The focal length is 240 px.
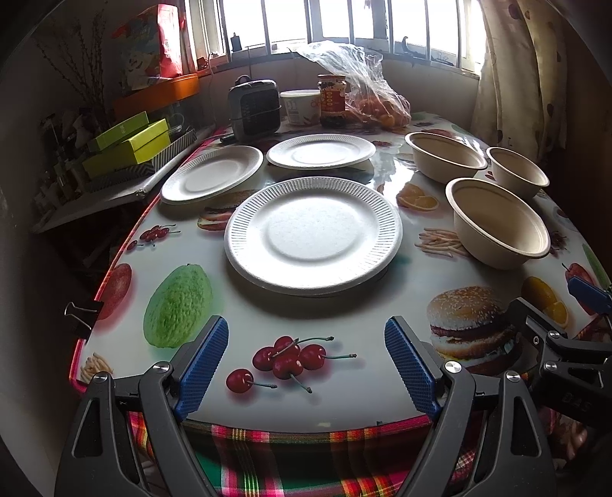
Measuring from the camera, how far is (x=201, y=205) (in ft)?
0.973

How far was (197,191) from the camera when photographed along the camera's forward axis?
0.318 meters

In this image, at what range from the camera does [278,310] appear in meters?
0.177

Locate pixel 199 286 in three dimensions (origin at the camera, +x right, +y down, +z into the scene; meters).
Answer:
(-0.097, 0.027, 0.201)

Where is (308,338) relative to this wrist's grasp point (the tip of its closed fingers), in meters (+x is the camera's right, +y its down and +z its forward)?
(0.003, 0.023, 0.029)

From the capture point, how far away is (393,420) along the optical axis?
0.366 ft

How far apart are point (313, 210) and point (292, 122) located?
409 mm

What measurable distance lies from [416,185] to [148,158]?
1.928 feet

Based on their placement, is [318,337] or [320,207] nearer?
[318,337]

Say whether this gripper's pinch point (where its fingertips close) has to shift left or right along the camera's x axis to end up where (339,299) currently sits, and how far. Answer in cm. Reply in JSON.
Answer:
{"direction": "right", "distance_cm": 2.7}

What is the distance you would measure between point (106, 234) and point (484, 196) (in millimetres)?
1099

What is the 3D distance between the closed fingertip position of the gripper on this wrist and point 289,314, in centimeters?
4.6

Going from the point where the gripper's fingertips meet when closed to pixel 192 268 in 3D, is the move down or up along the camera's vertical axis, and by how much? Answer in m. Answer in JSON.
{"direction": "up", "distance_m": 0.023}

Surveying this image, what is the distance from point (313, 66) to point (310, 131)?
36.4 cm

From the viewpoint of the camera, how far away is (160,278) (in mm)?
210

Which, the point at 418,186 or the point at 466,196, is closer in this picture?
the point at 466,196

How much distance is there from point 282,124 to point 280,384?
614mm

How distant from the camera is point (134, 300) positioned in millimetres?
193

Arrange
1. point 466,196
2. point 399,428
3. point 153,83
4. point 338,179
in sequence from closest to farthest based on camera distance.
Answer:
point 399,428, point 466,196, point 338,179, point 153,83

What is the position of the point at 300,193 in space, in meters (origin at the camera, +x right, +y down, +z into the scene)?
(-0.004, -0.077, 0.280)

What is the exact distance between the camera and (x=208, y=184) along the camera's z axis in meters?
0.329

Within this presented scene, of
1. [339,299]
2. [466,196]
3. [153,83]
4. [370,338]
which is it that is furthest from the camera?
[153,83]

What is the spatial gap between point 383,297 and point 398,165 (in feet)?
0.828

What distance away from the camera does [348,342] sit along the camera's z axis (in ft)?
0.502

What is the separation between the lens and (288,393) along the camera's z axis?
0.131 m

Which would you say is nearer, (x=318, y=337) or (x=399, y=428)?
(x=399, y=428)

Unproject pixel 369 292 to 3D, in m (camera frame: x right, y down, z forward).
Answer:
(0.052, 0.028, 0.181)
